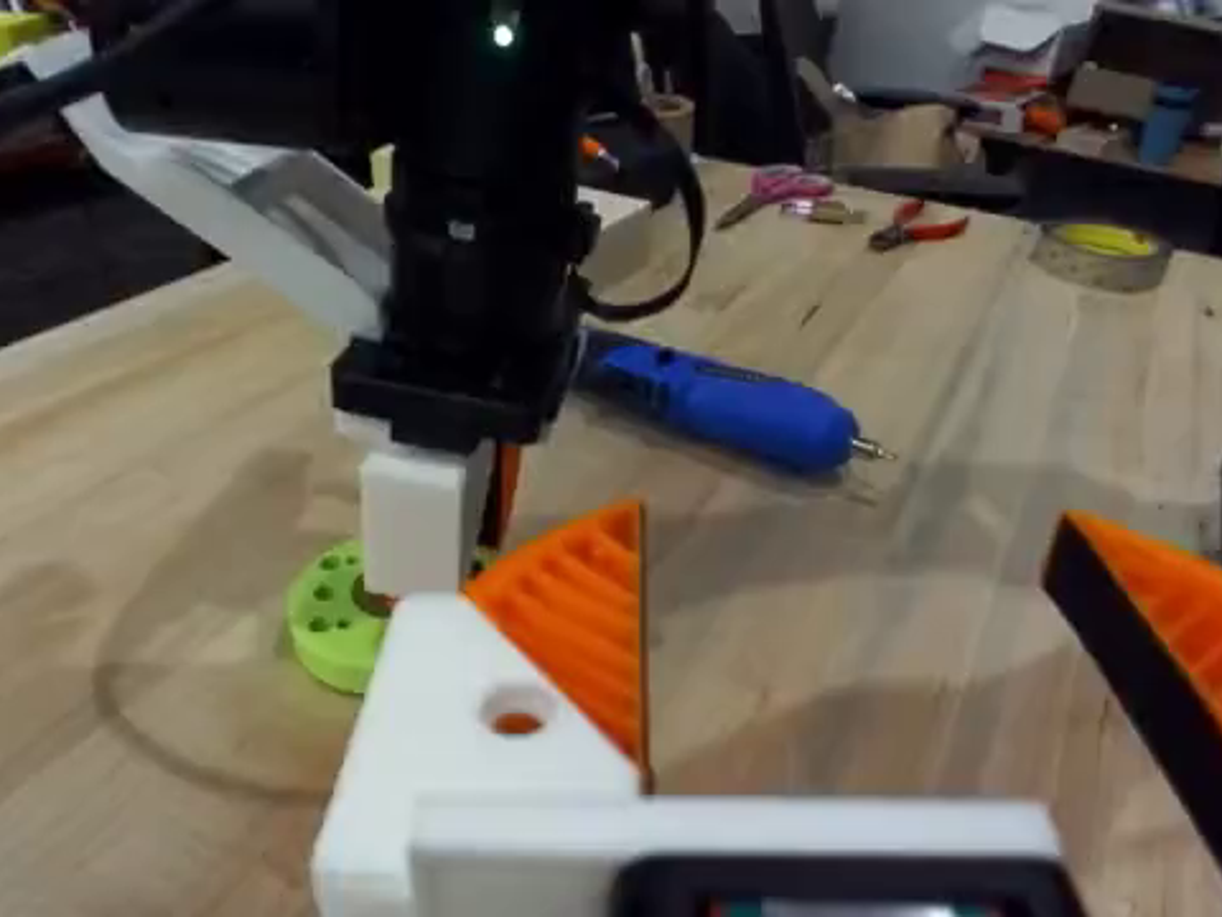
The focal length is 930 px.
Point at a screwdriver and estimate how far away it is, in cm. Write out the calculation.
Location: (759, 416)
Edge pixels: (723, 445), (748, 370)
Span in pixels = √((748 − 723)² + (445 − 370)²) = 79 px
Actual span ≈ 4.4 cm
Distance = focal length × actual span / span in pixels = 930 × 4.4 / 79 = 51.8 cm
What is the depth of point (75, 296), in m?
2.69
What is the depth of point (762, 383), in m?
0.51
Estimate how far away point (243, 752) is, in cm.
34.2
